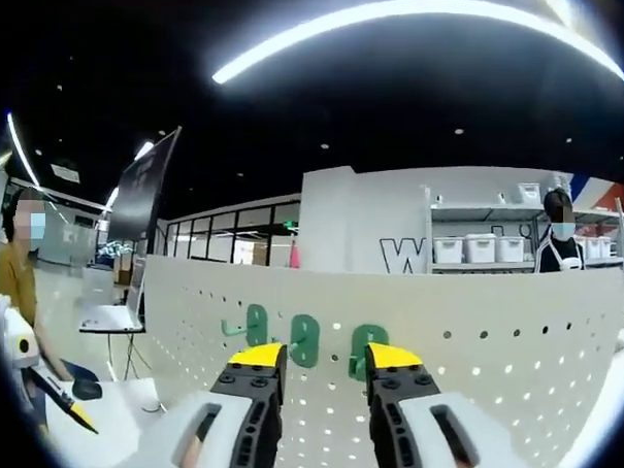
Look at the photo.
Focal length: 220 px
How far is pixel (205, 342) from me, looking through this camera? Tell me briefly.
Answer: 0.22 meters.
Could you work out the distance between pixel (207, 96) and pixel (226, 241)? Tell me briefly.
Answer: About 3.32 meters.
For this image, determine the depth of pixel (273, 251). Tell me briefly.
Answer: Approximately 4.00 meters.
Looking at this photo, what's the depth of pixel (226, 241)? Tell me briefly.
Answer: Around 4.61 meters.
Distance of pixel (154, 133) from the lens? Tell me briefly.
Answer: About 2.26 meters.
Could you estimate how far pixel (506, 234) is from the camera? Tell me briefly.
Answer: It's roughly 1.82 meters from the lens.
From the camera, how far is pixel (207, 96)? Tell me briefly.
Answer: Pixel (207, 96) sits about 1.85 meters away.
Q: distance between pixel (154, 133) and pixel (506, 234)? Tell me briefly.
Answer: About 4.81 meters, straight-line.
